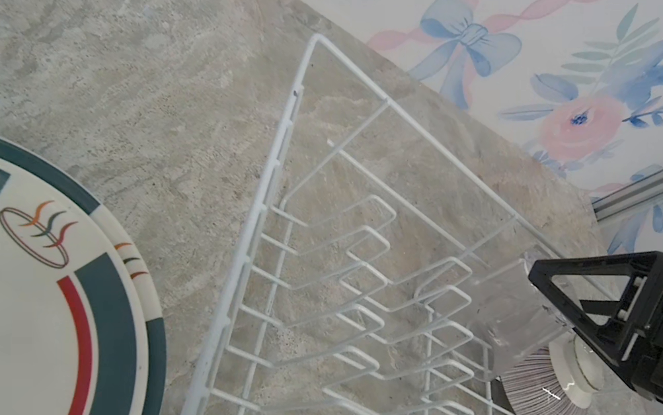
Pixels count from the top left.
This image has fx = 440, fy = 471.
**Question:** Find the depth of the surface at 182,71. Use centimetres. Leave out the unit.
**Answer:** 34.9

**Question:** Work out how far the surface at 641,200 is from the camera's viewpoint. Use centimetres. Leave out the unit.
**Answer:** 81.2

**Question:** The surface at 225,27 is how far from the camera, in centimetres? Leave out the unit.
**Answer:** 39.9

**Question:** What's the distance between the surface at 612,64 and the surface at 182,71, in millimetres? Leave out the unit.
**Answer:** 557

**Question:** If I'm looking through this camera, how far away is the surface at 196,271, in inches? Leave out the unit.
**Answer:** 11.3

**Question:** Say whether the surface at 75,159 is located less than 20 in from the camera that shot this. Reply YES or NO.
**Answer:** YES

